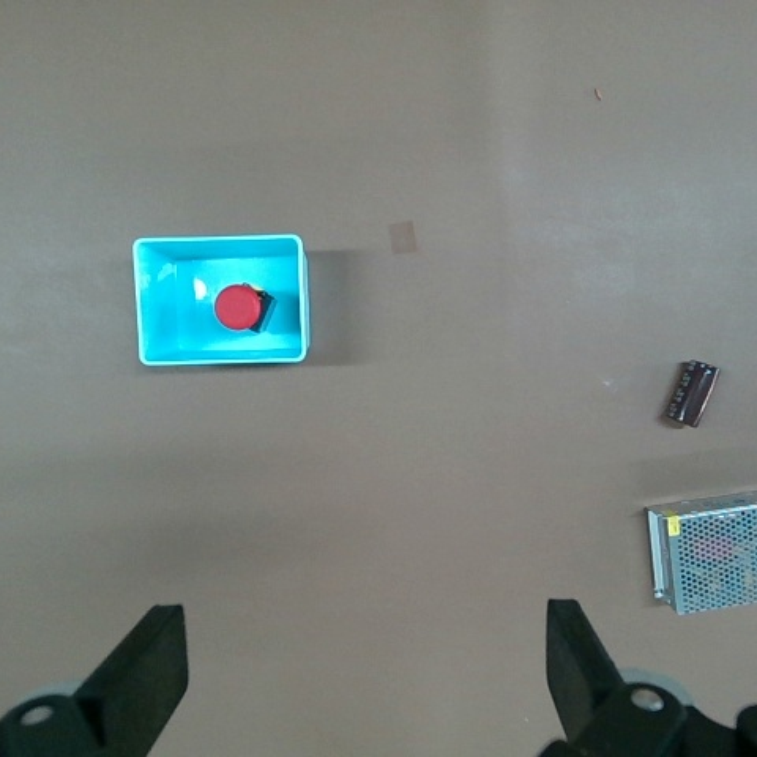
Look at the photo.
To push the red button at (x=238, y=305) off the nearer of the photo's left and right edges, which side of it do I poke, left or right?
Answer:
right
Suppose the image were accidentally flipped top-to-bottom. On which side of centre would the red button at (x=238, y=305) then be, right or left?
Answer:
left
